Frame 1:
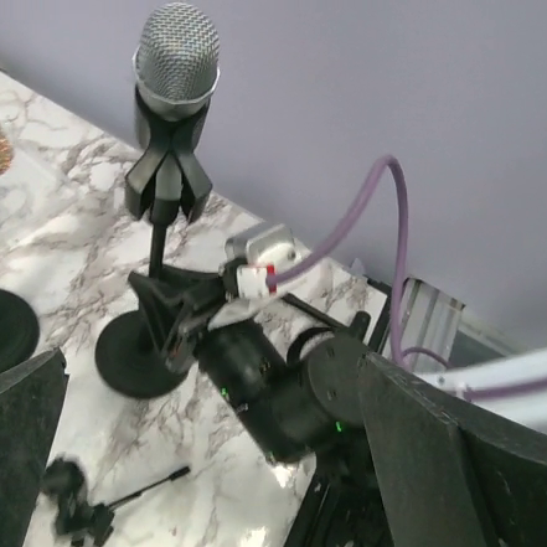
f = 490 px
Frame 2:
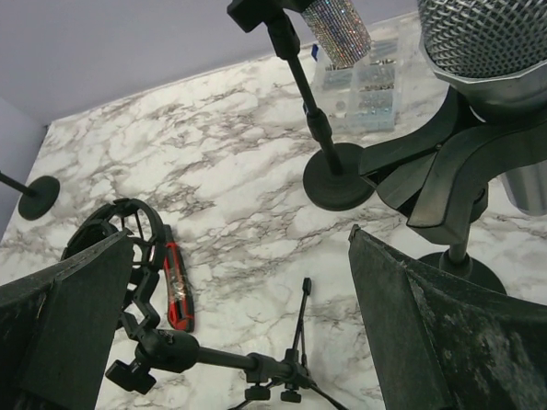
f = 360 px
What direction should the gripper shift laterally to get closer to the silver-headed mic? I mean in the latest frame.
right
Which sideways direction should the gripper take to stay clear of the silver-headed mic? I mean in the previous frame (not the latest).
right
